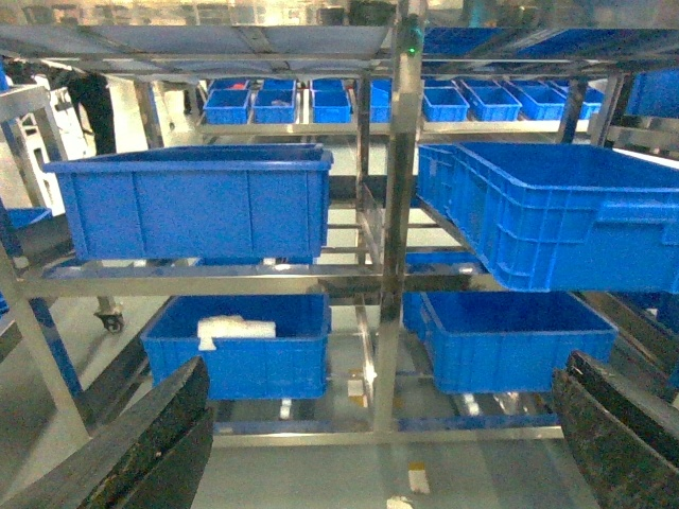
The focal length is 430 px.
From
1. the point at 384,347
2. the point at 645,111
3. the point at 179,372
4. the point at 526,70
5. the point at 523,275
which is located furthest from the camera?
the point at 645,111

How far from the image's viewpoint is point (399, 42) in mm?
565

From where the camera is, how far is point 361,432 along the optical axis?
37.12 inches

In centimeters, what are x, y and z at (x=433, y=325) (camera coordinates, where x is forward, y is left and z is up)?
(105.1, -20.3, -14.3)

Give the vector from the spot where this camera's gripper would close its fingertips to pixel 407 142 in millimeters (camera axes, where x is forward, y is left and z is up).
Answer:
(511, -73, 200)

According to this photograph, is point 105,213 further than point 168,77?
No

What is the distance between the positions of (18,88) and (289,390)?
3.503 feet

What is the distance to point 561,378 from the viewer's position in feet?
0.36

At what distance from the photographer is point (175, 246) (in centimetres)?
75.9

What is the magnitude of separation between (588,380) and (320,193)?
26.55 inches

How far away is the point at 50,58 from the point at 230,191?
47.0 centimetres

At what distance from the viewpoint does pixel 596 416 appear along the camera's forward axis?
0.285 ft

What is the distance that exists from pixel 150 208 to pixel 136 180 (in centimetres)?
5.0

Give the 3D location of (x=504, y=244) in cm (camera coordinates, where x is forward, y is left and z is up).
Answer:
(64.8, -23.3, 3.4)

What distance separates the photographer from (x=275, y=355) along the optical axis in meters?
0.97

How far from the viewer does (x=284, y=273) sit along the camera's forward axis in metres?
0.73

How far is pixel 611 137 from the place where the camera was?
1261 millimetres

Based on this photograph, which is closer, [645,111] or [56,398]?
[56,398]

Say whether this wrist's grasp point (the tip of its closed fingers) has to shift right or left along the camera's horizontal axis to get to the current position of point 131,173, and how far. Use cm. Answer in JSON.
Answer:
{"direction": "left", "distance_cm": 37.1}

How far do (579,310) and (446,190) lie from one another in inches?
19.19

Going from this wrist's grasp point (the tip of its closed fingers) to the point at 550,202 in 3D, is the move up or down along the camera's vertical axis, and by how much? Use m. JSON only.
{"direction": "up", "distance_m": 0.111}

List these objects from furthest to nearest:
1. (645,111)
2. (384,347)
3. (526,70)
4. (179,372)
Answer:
1. (645,111)
2. (526,70)
3. (384,347)
4. (179,372)

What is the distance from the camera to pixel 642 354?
1.17 meters

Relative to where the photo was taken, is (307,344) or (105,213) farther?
(307,344)

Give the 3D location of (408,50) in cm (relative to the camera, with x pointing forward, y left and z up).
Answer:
(56.9, -7.8, 28.9)

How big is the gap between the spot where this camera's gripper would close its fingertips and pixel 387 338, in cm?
72.3

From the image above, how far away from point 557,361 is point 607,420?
3.432 ft
